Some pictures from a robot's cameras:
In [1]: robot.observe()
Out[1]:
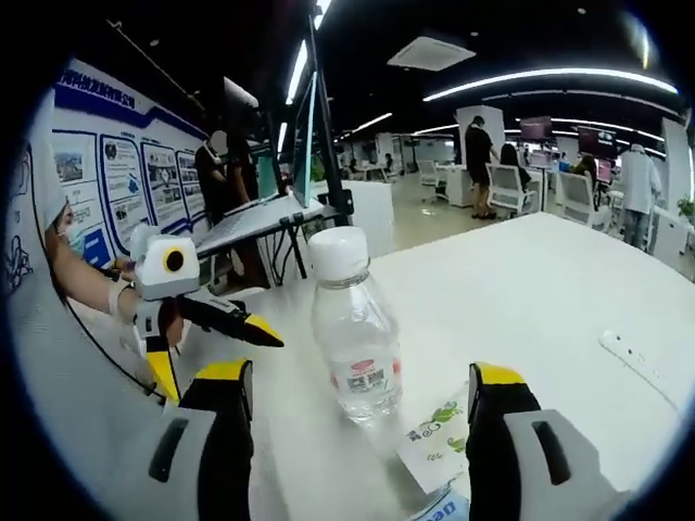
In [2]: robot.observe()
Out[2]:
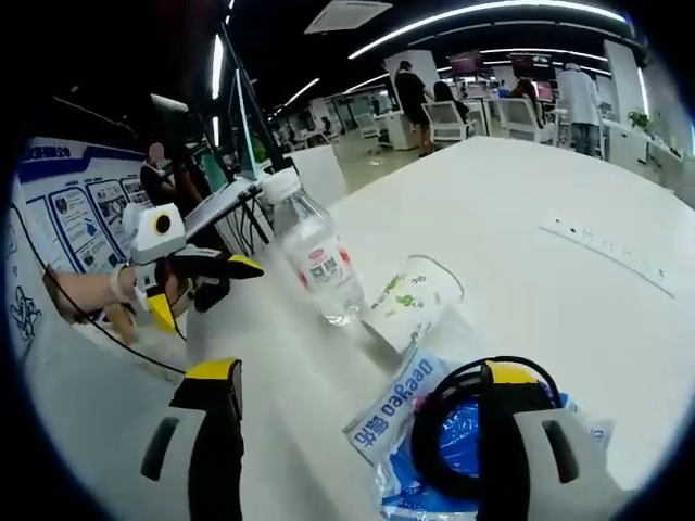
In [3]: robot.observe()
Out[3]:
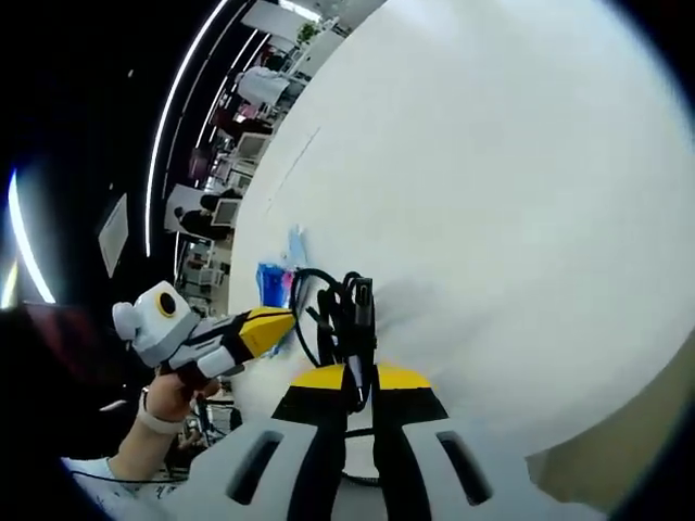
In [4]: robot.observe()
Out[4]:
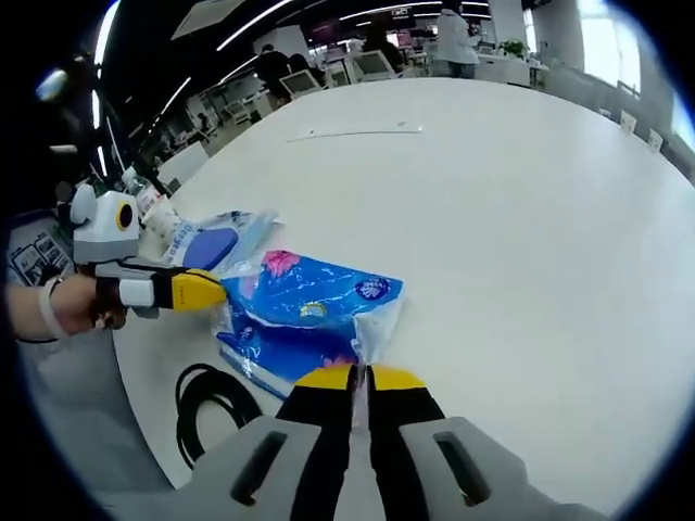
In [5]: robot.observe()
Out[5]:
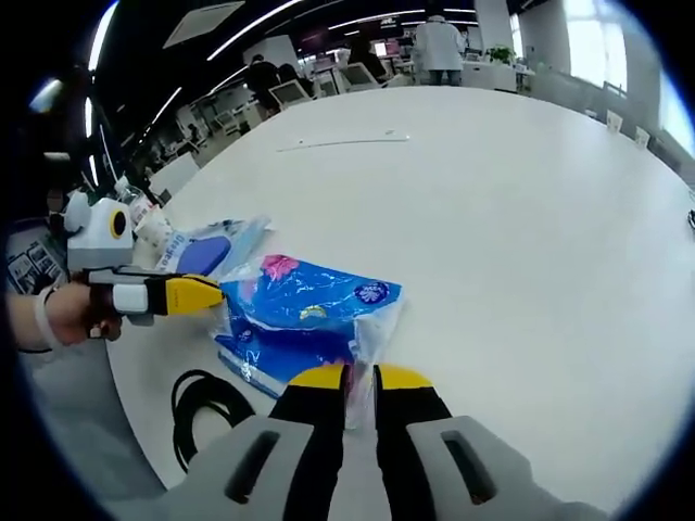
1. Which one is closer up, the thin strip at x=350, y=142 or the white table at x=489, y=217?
white table
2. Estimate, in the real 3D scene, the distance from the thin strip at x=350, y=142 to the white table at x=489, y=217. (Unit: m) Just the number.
0.29
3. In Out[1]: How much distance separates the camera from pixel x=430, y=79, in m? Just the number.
3.22
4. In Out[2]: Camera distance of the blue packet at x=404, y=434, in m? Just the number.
0.14
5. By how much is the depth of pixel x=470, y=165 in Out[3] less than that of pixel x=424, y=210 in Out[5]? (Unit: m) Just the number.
0.07
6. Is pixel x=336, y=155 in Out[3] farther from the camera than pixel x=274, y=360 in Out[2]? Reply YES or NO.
YES.
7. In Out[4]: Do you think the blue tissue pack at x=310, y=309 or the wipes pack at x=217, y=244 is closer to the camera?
blue tissue pack
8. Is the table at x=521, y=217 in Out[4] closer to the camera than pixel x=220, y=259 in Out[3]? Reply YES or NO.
YES.
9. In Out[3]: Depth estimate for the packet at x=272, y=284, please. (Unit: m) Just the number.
0.32
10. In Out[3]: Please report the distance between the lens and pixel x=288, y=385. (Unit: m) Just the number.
0.29
